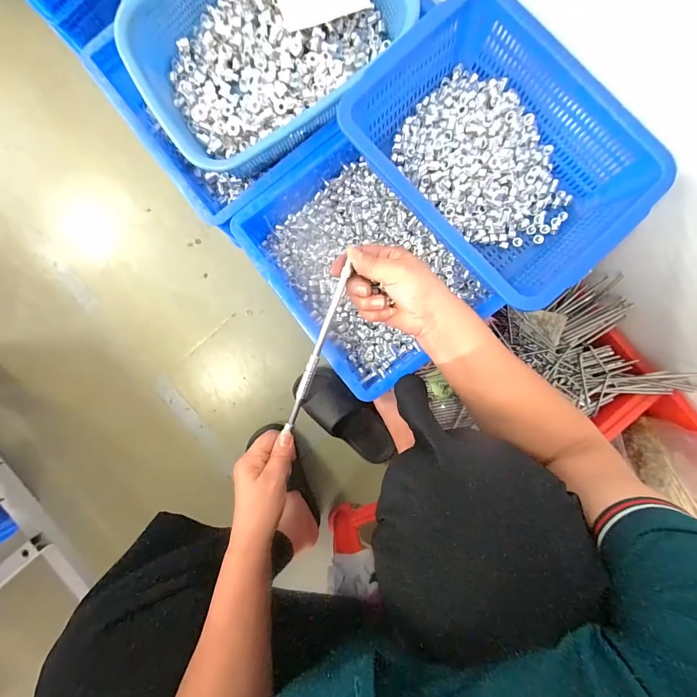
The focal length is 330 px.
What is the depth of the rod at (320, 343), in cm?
36.2
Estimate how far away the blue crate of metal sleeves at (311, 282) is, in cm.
46.8
